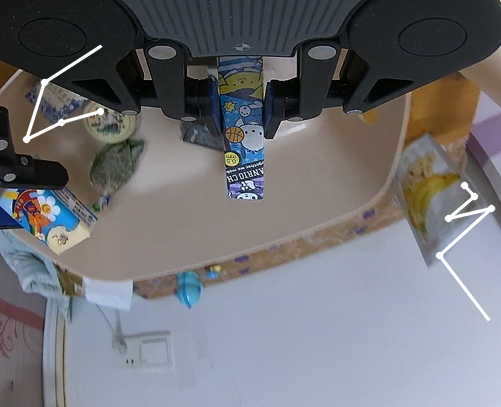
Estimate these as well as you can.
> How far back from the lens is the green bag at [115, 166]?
The distance from the camera to the green bag at [115, 166] is 0.245 meters.
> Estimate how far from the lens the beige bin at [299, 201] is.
The z-distance from the camera to the beige bin at [299, 201] is 0.244 meters.
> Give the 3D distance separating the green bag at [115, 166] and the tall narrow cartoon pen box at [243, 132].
The actual distance between the green bag at [115, 166] and the tall narrow cartoon pen box at [243, 132] is close to 0.172 meters.
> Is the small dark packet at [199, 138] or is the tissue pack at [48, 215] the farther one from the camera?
Out of the small dark packet at [199, 138] and the tissue pack at [48, 215], the one further from the camera is the small dark packet.
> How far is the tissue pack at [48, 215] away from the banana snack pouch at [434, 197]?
The vector from the tissue pack at [48, 215] to the banana snack pouch at [434, 197] has a length of 0.408 meters.
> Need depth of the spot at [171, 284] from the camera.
The z-distance from the camera to the spot at [171, 284] is 0.539 meters.
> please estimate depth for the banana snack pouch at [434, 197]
From the viewpoint of this photo, the banana snack pouch at [434, 197] is 0.303 meters away.
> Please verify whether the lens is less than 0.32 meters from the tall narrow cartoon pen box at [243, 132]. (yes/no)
Yes.
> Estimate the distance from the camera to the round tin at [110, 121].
Measured from the camera, the round tin at [110, 121] is 0.210 meters away.
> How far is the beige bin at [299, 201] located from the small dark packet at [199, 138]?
A string stretched from the beige bin at [299, 201] to the small dark packet at [199, 138] would measure 0.108 meters.
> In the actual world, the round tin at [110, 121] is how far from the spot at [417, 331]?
As the crow flies, the round tin at [110, 121] to the spot at [417, 331] is 0.566 meters.
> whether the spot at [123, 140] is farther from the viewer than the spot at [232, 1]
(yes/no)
Yes.
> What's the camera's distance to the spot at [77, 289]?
Along the camera's viewing axis, the spot at [77, 289] is 0.353 meters out.
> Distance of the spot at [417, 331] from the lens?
Along the camera's viewing axis, the spot at [417, 331] is 0.392 meters out.
